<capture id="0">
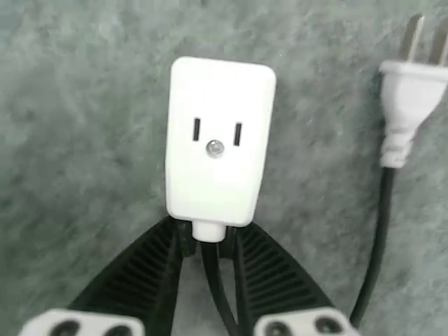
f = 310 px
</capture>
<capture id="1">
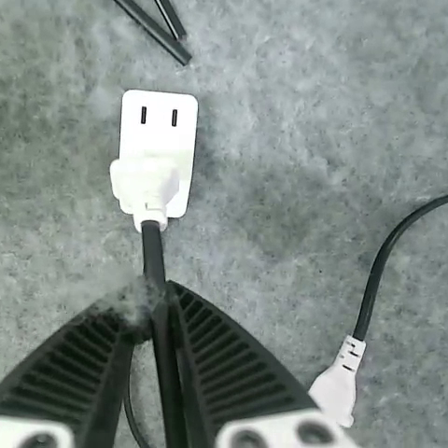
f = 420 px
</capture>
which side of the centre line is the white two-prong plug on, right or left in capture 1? left
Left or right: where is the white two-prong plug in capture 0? right
